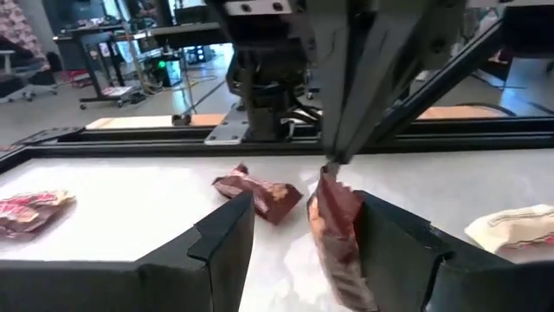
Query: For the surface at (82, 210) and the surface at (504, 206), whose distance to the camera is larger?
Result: The surface at (82, 210) is more distant.
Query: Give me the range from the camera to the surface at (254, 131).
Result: Around 37.2 cm.
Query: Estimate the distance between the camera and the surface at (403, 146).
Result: Somewhere near 35.4 cm.
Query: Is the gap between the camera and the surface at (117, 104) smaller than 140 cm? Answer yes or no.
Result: No.
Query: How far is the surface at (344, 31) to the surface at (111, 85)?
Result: Straight line: 458.0 cm.
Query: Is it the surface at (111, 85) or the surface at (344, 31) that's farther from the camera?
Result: It's the surface at (111, 85).
